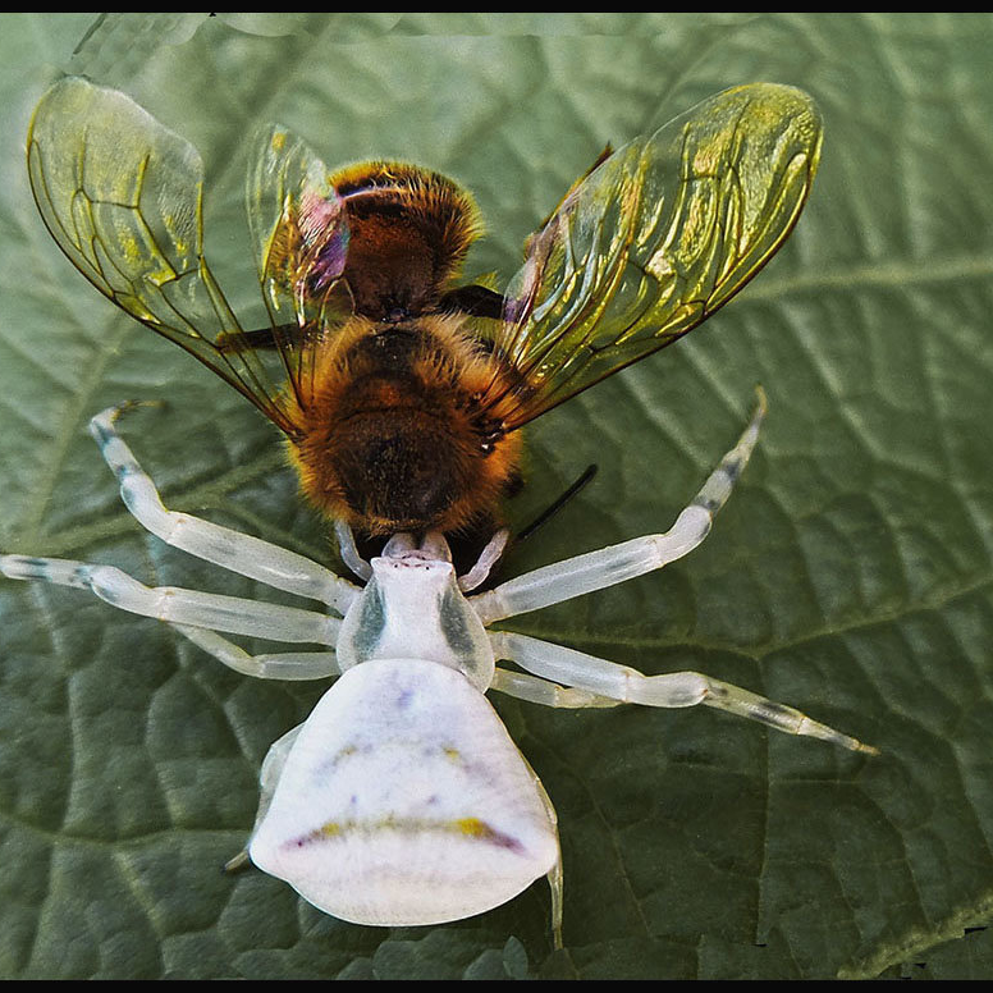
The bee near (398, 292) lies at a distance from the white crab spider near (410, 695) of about 10 millimeters.
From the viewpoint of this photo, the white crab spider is 42 millimeters away.
